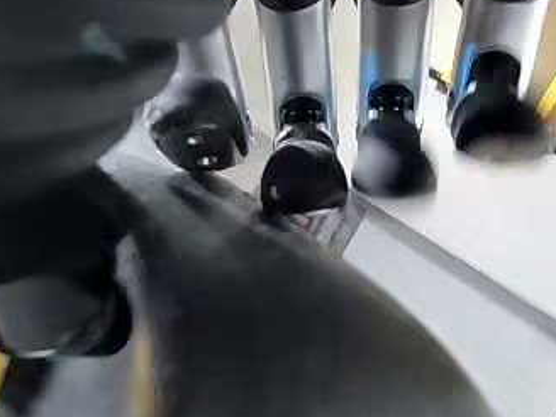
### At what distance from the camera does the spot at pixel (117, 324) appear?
I'd estimate 7.4 cm.

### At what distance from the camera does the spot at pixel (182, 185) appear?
I'd estimate 8.7 cm.

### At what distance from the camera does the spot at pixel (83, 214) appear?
I'd estimate 7.0 cm.

